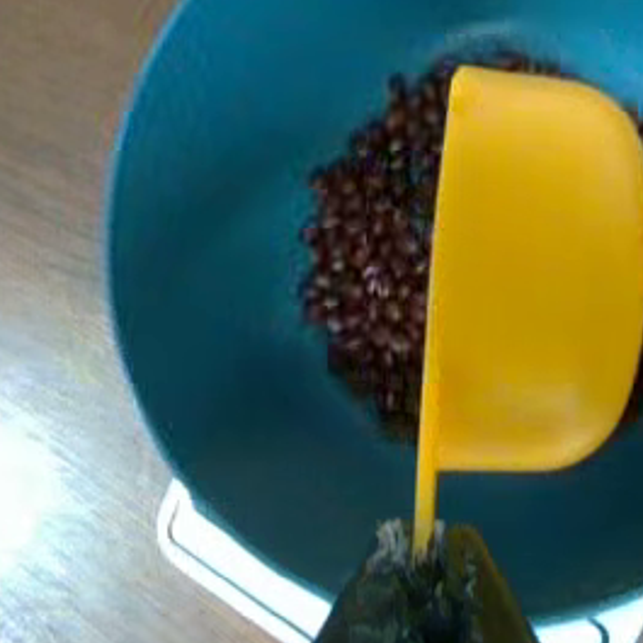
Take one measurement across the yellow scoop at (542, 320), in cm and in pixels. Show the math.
Actual size ≈ 2.8 cm
Edge pixels: (431, 310), (641, 329)
Size in pixels = √((641 - 431)² + (329 - 310)²) = 211 px
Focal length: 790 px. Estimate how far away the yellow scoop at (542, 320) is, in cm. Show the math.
Distance = focal length × actual size / size in pixels = 790 × 2.8 / 211 = 10.5 cm
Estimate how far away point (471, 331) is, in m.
0.10
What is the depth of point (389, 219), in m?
0.23
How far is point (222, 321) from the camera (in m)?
0.21
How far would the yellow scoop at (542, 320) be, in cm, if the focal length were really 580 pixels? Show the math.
Distance = focal length × actual size / size in pixels = 580 × 2.8 / 211 = 7.7 cm
